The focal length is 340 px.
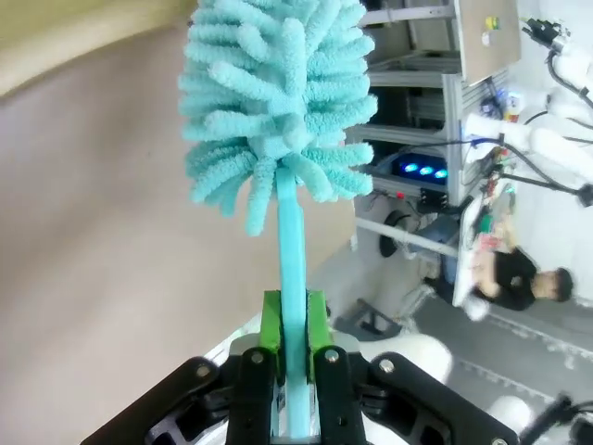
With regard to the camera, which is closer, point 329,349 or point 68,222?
point 329,349

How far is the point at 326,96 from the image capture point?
0.369 feet

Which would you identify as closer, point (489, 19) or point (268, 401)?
point (268, 401)

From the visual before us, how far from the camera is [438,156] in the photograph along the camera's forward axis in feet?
6.277

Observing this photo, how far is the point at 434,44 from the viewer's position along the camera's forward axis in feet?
7.112

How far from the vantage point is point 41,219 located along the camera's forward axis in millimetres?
263

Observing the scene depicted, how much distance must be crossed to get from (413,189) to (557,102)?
1.111m

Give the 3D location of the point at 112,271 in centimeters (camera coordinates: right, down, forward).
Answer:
(-20.7, 4.9, 33.3)

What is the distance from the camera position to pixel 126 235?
33.5cm

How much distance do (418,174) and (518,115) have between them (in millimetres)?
779

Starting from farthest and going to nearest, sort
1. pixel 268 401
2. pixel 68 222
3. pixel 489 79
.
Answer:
pixel 489 79, pixel 68 222, pixel 268 401

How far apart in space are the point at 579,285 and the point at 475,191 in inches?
96.14

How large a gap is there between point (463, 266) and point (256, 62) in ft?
5.367

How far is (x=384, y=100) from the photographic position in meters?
1.731

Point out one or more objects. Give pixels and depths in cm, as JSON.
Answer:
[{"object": "teal duster", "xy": [277, 120], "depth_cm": 10.4}]

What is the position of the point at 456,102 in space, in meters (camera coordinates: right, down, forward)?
(0.627, -0.496, 1.172)

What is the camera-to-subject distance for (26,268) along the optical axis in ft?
0.854

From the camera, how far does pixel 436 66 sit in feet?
5.577
